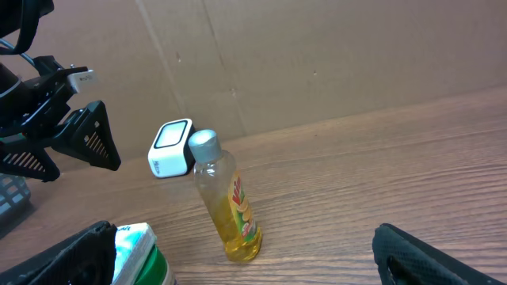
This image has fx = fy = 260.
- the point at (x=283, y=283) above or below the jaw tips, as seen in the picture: below
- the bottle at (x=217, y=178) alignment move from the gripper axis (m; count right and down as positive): [-0.037, 0.078]
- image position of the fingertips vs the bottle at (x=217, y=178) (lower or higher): lower
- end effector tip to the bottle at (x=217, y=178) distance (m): 0.181
